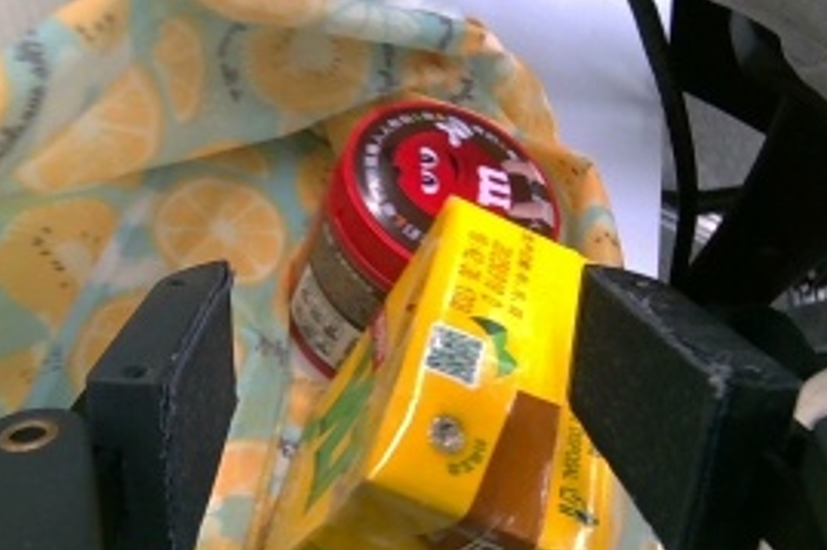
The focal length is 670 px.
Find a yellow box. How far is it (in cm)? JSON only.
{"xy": [444, 505], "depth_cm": 10.1}
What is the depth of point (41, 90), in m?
0.137
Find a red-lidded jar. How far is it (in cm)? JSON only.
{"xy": [425, 155], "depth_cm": 18.5}
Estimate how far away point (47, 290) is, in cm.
18.0
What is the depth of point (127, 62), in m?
0.175
